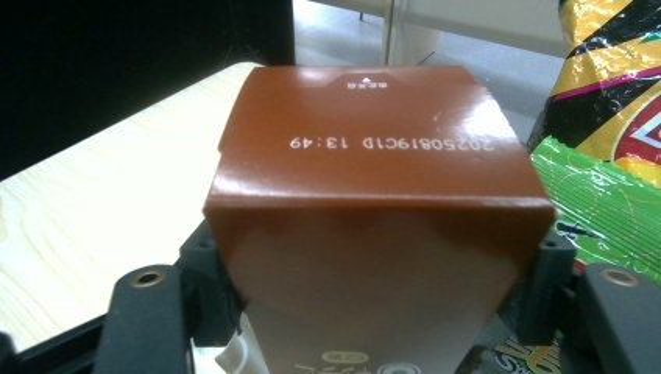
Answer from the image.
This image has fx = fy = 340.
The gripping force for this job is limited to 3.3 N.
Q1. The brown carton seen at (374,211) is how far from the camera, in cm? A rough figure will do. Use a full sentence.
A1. From where the picture was taken, the brown carton seen at (374,211) is about 5 cm away.

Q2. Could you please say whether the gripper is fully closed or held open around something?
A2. Open, around an object

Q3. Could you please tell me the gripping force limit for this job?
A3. 3.3 N

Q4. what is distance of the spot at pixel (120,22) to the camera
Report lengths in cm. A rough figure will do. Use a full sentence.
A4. The spot at pixel (120,22) appears at a camera distance of 97 cm.

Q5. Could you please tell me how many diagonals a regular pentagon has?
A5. Five

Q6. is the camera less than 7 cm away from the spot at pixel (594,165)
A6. No.

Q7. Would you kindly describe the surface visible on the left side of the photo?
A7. A pale, wood-grain tabletop

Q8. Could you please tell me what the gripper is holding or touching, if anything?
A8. A brown carton

